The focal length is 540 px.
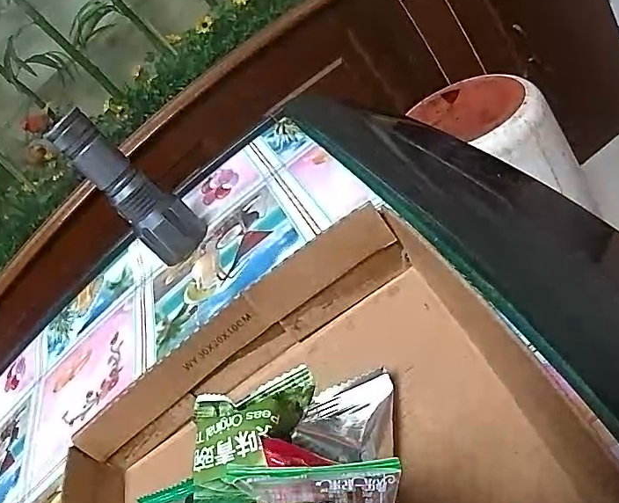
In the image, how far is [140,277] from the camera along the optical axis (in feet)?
1.553

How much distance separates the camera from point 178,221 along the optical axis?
1.402 feet

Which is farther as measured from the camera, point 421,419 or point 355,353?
point 355,353

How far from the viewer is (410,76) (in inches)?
51.24

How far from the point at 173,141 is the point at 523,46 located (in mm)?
860

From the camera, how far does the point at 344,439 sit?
0.571 ft

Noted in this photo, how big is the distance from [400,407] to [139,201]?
289 millimetres

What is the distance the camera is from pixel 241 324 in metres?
0.253

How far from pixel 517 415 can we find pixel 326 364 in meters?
0.097

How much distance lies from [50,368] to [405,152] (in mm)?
372

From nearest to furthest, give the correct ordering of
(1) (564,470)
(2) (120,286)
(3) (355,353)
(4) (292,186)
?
(1) (564,470) → (3) (355,353) → (4) (292,186) → (2) (120,286)

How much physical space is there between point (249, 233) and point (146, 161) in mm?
878

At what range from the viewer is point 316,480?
0.386ft

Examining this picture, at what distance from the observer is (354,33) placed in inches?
48.48

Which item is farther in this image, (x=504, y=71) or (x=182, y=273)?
(x=504, y=71)

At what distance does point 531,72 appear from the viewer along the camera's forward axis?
4.069 ft

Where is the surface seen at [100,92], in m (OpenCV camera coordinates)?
(-0.486, -0.401, 1.189)

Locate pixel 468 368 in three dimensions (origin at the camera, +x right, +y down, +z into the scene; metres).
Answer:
(0.060, 0.043, 0.195)

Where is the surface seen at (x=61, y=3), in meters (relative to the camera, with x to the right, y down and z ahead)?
(-0.562, -0.617, 1.085)

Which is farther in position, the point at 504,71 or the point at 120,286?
the point at 504,71

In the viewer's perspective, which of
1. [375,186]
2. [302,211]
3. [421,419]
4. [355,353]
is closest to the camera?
[421,419]

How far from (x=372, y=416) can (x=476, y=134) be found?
0.667 m

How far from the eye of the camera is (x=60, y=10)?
1088mm
